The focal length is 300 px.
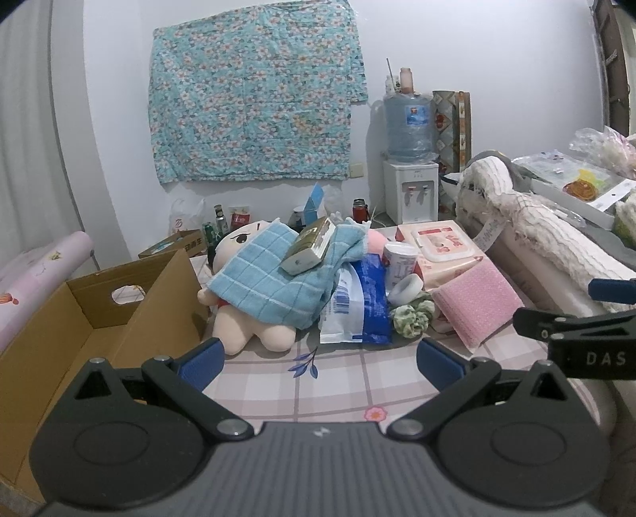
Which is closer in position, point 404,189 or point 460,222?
point 460,222

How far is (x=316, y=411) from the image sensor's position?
273mm

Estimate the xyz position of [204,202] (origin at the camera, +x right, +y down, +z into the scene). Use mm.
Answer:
(-729, -438, 1738)

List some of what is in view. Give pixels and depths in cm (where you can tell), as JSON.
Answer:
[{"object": "water dispenser", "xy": [410, 166]}, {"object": "green scrunchie", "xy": [412, 316], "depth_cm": 32.5}, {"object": "open cardboard box", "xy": [80, 318], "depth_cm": 43.2}, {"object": "rolled white blanket", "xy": [537, 234], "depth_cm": 31.6}, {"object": "plush doll", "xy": [254, 326], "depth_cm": 34.5}, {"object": "small box", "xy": [310, 244], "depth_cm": 34.4}]

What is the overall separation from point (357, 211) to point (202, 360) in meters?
1.596

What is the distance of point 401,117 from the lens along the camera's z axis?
142.9 cm

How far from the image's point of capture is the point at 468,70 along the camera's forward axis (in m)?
1.401

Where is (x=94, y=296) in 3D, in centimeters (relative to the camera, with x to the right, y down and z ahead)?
(-41.8, 4.5, 43.3)

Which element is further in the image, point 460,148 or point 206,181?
point 206,181

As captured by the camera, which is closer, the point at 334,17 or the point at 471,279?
the point at 471,279

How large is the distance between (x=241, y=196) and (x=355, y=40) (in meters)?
1.237

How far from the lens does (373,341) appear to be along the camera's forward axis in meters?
0.331

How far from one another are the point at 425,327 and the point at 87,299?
0.576 meters

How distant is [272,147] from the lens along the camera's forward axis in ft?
5.518

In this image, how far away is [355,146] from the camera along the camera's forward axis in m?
1.715

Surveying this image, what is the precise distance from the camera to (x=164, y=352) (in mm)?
296

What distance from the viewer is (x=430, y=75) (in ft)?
4.759

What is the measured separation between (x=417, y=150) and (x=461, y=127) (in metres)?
0.336
